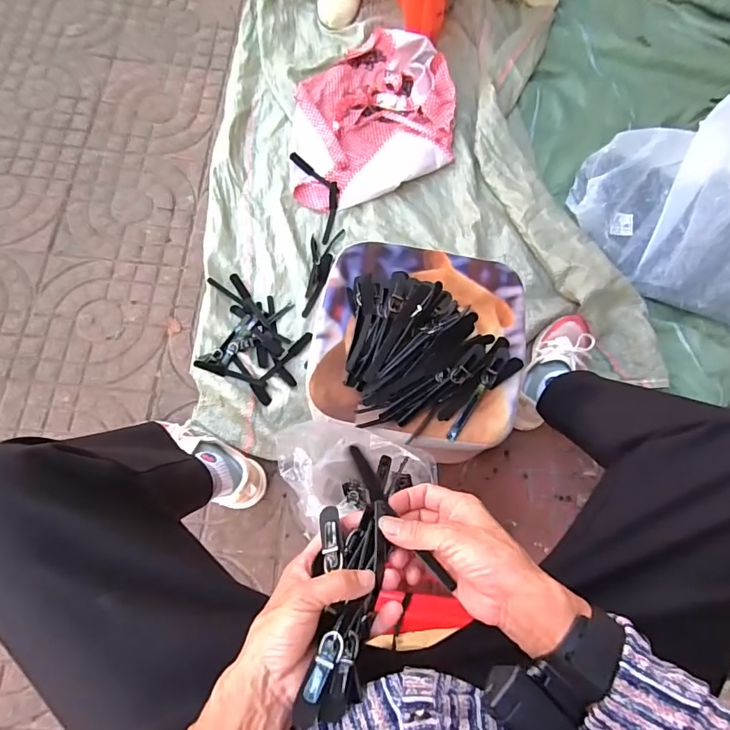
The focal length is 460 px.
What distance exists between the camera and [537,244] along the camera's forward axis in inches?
35.55

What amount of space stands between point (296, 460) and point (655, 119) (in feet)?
3.74

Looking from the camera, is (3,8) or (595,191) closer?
(595,191)

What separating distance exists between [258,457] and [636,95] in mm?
1204

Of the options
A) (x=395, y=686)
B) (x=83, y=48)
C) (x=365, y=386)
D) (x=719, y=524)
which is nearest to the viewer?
(x=395, y=686)

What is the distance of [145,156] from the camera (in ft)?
3.23

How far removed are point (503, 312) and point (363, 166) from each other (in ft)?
1.77

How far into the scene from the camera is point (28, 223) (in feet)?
3.02

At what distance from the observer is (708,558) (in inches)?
15.35

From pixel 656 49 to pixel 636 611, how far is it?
138.7 centimetres

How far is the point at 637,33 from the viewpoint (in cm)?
120.2

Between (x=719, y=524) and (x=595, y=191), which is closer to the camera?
(x=719, y=524)

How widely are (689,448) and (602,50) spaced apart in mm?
1137

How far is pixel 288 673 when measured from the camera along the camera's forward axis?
30.3 centimetres

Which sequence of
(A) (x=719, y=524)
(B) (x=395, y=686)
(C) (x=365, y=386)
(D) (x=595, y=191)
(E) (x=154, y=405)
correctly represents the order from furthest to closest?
(D) (x=595, y=191)
(E) (x=154, y=405)
(C) (x=365, y=386)
(A) (x=719, y=524)
(B) (x=395, y=686)

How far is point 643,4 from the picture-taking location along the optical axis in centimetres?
117.4

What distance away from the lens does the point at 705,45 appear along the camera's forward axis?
1.14 m

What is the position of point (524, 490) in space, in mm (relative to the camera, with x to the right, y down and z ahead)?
(279, 218, 800)

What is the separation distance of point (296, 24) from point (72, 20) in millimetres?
534

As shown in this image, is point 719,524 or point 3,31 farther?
point 3,31

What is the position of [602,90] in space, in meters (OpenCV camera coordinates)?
(0.573, -0.662, 1.106)

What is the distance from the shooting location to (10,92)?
1.04m

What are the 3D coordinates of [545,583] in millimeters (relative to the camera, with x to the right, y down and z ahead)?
(120, 144, 304)
